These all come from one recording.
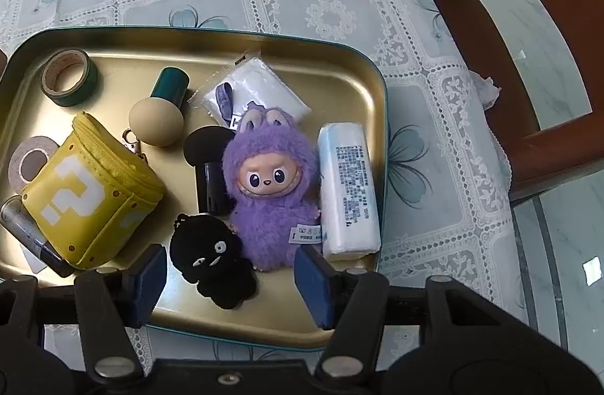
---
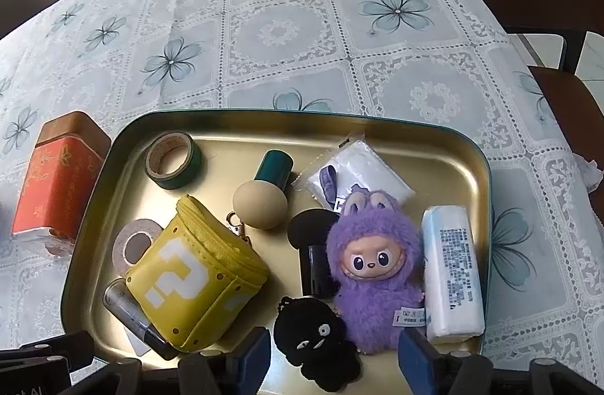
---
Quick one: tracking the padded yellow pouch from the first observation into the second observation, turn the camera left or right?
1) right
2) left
1
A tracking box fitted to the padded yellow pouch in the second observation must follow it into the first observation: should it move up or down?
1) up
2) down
1
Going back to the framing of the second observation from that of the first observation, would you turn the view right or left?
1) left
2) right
1
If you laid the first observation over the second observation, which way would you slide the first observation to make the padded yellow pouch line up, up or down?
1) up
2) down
2
